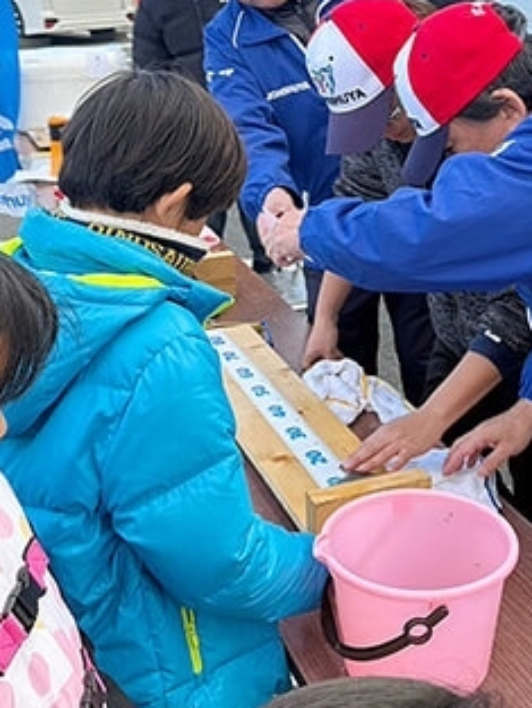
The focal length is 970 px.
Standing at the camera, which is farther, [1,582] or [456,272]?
[456,272]

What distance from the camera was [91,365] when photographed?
1.27m

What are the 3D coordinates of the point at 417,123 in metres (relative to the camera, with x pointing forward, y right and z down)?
(1.73, 0.28, -0.42)

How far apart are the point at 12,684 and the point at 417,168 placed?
1220 mm

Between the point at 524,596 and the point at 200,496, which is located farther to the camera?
the point at 524,596

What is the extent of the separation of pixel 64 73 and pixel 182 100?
356cm

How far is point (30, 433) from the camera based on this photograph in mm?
1349

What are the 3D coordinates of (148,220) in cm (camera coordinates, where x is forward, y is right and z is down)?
(145, -17, -20)

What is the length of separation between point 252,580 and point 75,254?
503 mm

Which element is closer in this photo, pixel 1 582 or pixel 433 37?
pixel 1 582

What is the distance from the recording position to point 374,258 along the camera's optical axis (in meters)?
1.65

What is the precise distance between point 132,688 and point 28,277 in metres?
0.67

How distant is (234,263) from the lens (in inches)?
116

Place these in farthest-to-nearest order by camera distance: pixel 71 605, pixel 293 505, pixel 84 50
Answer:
pixel 84 50
pixel 293 505
pixel 71 605

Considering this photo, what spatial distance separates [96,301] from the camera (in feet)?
4.17

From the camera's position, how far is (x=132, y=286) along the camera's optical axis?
1.30 meters

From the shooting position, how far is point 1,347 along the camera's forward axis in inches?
40.7

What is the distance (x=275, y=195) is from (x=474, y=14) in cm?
115

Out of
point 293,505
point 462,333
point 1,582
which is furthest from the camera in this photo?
point 462,333

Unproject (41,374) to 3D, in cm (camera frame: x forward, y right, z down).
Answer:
(124, -28, 2)

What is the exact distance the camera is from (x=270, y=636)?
1.50 metres

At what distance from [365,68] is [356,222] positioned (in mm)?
506

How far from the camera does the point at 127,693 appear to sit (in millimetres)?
1455
